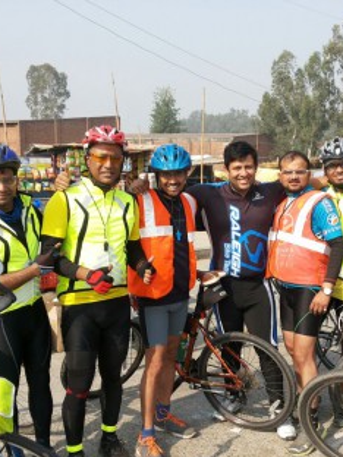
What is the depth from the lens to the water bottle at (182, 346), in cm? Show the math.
Edges: (186, 333), (179, 363)
Physical size across the view ≈ 23.7 cm
Size in pixels = √((186 − 179)² + (363 − 333)²) = 31 px
Focal length ≈ 550 px
Distance = focal length × physical size / size in pixels = 550 × 23.7 / 31 = 420.5 cm
